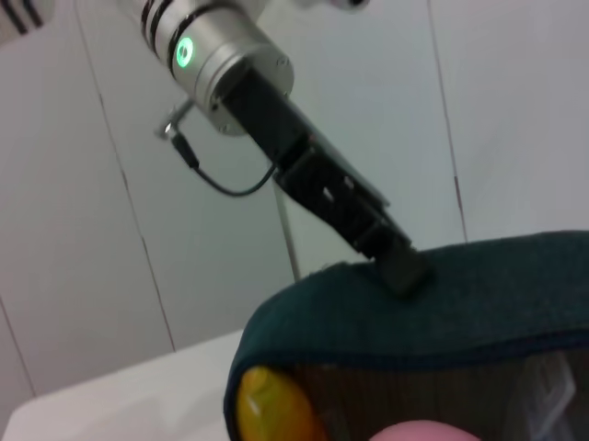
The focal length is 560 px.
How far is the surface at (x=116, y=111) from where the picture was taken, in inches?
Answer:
I'd estimate 53.0 in.
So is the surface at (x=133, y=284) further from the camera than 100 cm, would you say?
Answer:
Yep.
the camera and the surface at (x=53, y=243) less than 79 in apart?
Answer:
Yep.
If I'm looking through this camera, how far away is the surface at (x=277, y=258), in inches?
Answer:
I'd say 59.8 in.
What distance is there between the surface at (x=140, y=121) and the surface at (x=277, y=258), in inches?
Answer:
It's about 19.7 in.
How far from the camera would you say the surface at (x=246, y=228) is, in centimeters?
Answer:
Looks like 148.0 cm.
